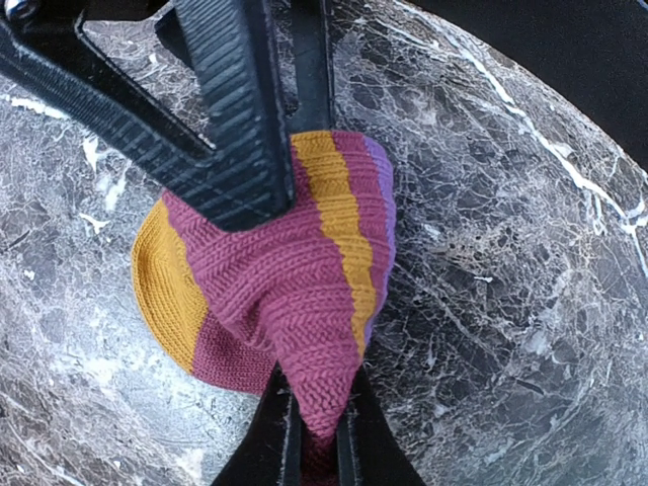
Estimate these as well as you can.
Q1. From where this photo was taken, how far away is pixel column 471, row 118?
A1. 17cm

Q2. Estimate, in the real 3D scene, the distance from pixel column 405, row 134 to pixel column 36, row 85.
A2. 16cm

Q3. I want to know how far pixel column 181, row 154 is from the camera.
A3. 7cm

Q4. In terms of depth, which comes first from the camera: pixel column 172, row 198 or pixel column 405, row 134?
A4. Pixel column 172, row 198

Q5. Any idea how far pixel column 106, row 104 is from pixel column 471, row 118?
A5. 17cm

